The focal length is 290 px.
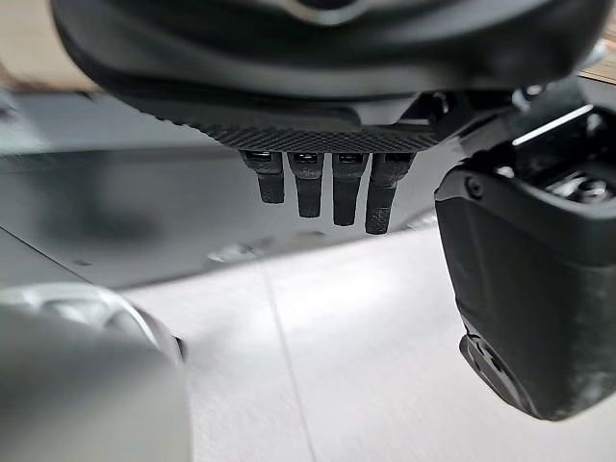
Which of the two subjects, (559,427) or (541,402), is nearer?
(541,402)

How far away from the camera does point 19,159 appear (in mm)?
182

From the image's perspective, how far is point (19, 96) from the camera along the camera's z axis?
166mm

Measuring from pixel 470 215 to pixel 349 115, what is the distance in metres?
0.04

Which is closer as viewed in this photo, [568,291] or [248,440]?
[568,291]

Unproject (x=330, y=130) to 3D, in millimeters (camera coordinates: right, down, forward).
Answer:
(2, -27, 72)

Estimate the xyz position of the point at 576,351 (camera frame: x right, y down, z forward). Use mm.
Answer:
(60, 26, 68)

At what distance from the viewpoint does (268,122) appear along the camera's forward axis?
67 mm

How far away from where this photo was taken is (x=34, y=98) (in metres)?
0.17

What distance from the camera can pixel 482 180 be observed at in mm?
67

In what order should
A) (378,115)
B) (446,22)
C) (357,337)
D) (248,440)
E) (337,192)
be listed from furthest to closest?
1. (357,337)
2. (248,440)
3. (337,192)
4. (378,115)
5. (446,22)

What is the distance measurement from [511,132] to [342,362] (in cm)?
58.1

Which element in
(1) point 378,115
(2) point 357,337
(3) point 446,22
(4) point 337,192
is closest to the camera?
(3) point 446,22

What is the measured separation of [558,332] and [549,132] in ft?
0.15

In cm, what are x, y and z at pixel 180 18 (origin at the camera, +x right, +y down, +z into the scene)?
(-2.2, -3.4, 4.5)

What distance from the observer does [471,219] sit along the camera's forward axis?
75 mm

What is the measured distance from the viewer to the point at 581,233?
0.06 metres

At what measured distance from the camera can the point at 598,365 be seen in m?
0.07

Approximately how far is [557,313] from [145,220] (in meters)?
0.33

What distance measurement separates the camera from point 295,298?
593 millimetres

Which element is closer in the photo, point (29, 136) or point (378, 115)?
point (378, 115)

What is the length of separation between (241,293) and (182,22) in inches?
21.60

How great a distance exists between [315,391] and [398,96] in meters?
0.57
